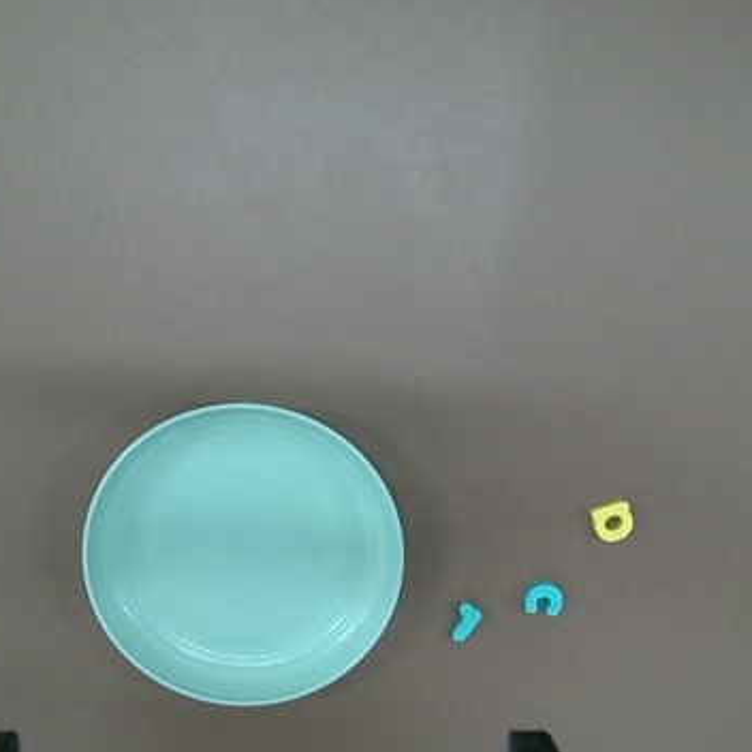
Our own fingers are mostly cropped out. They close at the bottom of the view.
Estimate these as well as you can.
- Please check if the fingers are aligned to the round mint-green plate at (x=242, y=533) within 3 cm. Answer yes or no.
- No.
- fingertips to the round mint-green plate at (x=242, y=533), forward component along the tool axis only (centimeters)?
- Looks like 36.5 cm.
